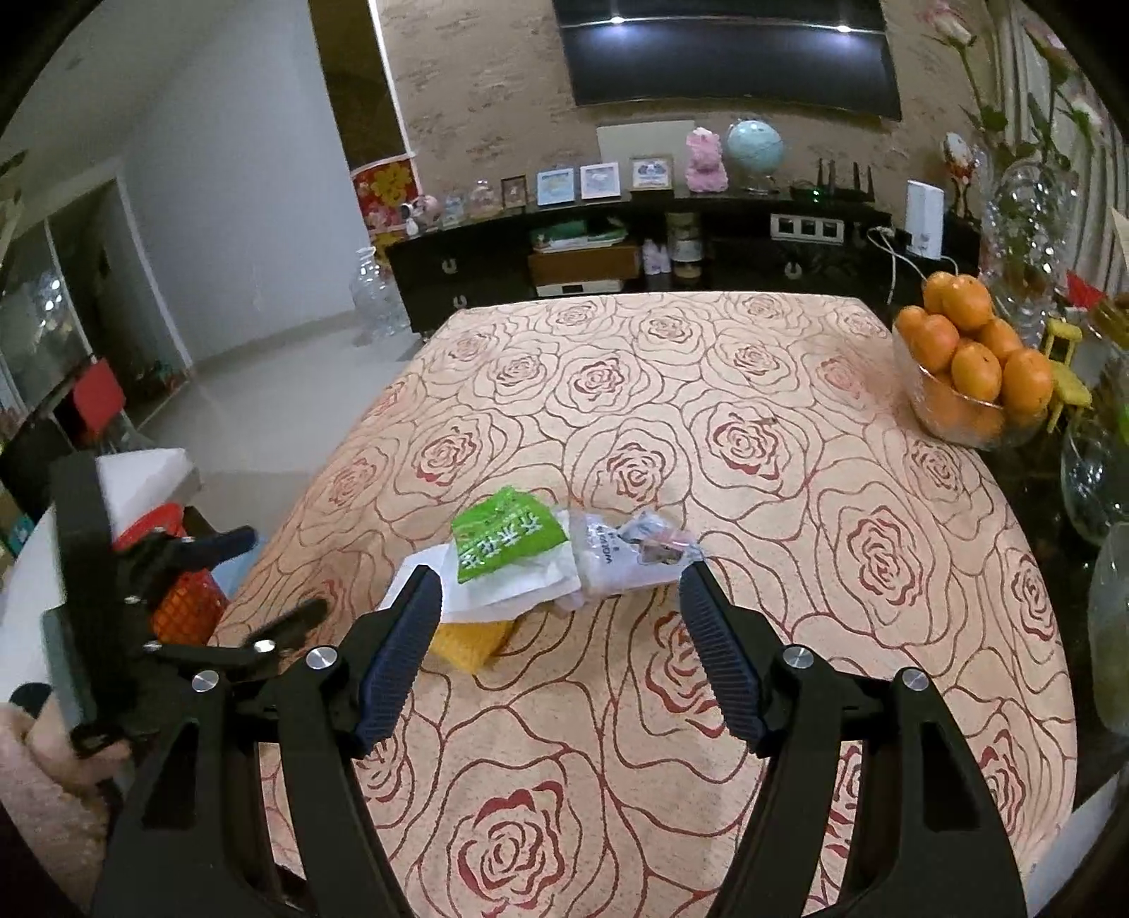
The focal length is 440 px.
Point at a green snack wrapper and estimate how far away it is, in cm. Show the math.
Position in the image: (506, 534)
Edges: (455, 546), (549, 510)
Apparent size = √((549 − 455)² + (546 − 510)²) = 101 px
Physical size ≈ 5.5 cm
Distance from the camera = focal length × physical size ÷ apparent size = 440 × 5.5 ÷ 101 = 24.0 cm
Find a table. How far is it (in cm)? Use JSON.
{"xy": [706, 396], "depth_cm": 38.4}
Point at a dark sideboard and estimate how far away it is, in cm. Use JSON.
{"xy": [729, 224], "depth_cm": 111.8}
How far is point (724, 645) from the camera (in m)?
0.08
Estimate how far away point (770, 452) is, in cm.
31.5
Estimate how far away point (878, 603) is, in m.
0.20
